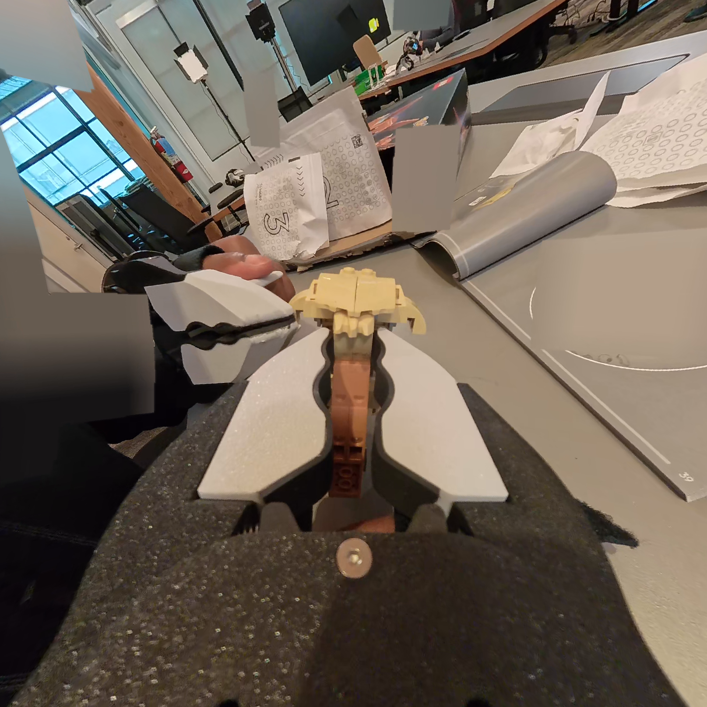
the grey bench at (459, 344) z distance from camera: 214 mm
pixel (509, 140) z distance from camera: 400 mm
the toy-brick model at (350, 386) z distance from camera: 121 mm
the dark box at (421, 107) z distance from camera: 417 mm
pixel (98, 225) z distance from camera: 1415 mm
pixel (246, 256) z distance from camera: 174 mm
